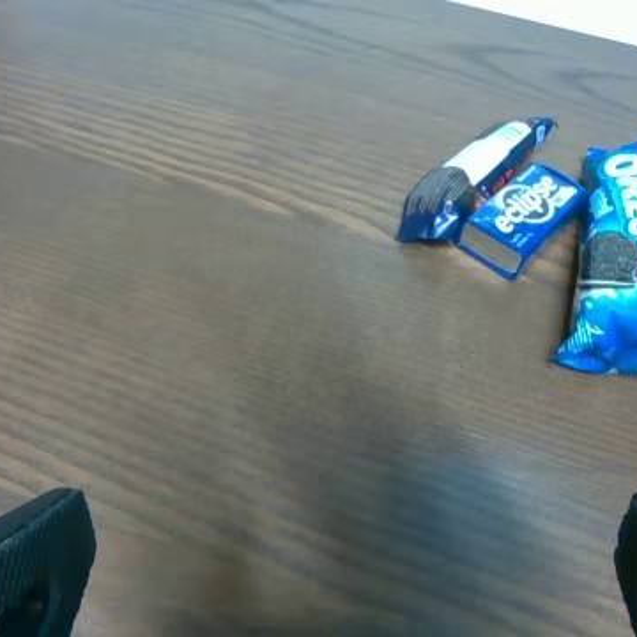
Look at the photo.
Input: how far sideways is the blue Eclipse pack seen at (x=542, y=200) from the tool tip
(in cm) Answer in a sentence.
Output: The off-center distance of the blue Eclipse pack seen at (x=542, y=200) from the gripper centerline is 10.5 centimetres to the right.
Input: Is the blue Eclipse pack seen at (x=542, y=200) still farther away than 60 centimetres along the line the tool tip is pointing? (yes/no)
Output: no
